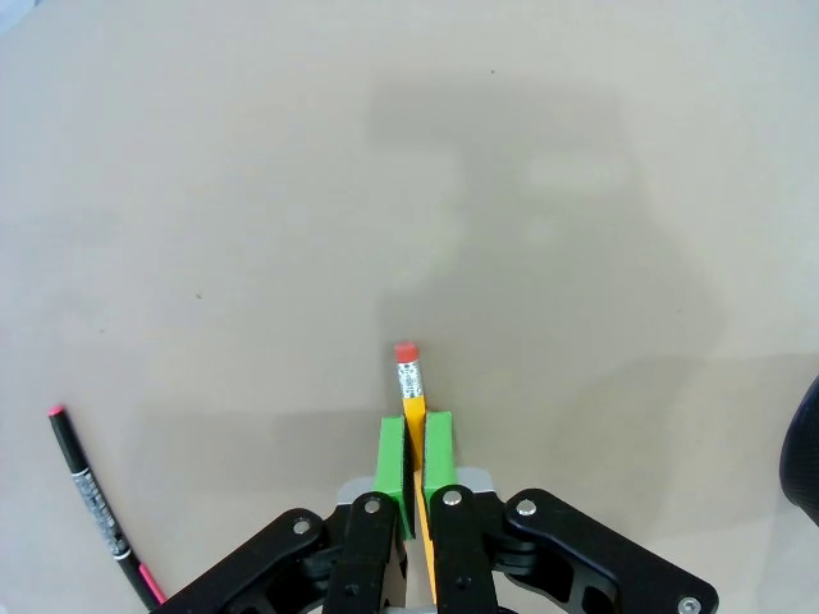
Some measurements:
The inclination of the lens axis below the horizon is 76°.
